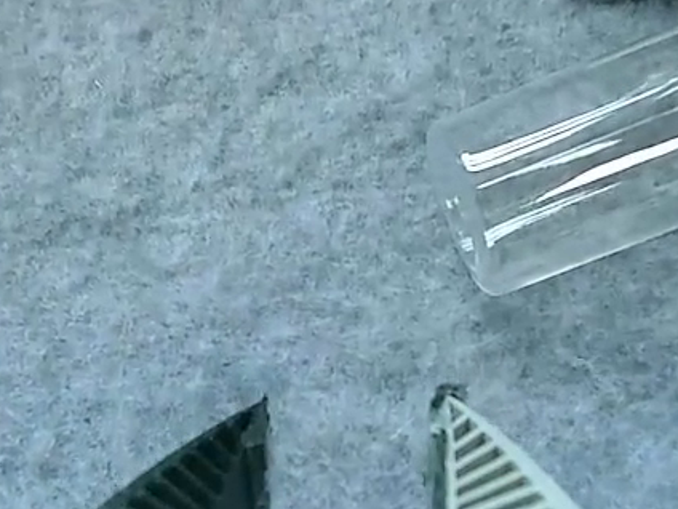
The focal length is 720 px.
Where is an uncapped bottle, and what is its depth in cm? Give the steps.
Location: (627, 178)
Endpoints: (605, 56), (668, 230)
Size in the image = √((668 - 605)² + (230 - 56)²) = 185 px
Real size ≈ 4.8 cm
Depth = focal length × real size / size in the image = 720 × 4.8 / 185 = 18.7 cm
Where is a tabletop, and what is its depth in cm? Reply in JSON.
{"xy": [19, 178], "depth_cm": 20.9}
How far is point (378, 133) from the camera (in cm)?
19.4
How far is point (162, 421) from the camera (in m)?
0.193
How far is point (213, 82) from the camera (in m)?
0.204
